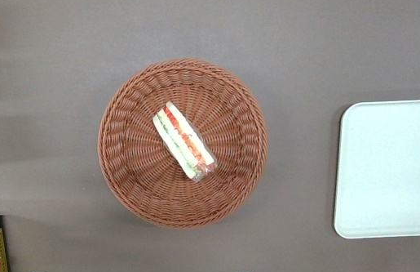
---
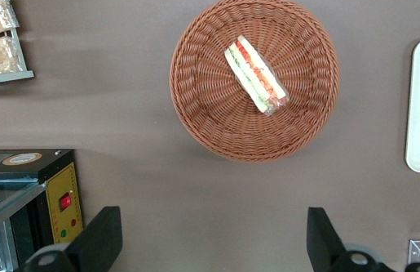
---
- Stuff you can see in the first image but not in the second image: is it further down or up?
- up
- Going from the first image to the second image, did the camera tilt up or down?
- down
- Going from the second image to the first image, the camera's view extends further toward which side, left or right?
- right
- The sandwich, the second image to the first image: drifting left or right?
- left
